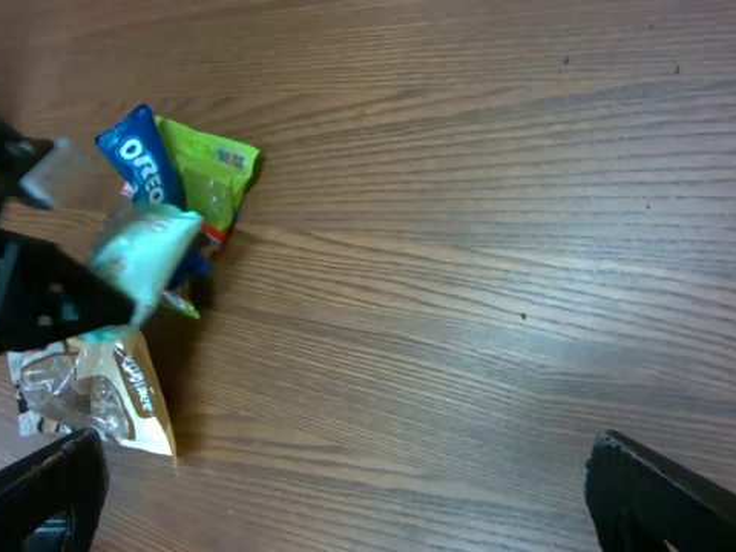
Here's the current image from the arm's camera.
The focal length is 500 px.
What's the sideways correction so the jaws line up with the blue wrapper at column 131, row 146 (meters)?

About 0.185 meters to the left.

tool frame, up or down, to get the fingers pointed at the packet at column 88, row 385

Shift down.

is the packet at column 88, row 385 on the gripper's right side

No

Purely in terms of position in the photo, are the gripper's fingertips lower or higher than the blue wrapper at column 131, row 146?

In the photo, the gripper's fingertips appear lower than the blue wrapper at column 131, row 146.

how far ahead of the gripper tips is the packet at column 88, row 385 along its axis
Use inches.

Close to 11.1 inches.

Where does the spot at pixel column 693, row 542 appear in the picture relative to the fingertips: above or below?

The spot at pixel column 693, row 542 appears below the fingertips in the picture.

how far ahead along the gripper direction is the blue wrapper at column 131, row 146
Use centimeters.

35.9 centimeters more.

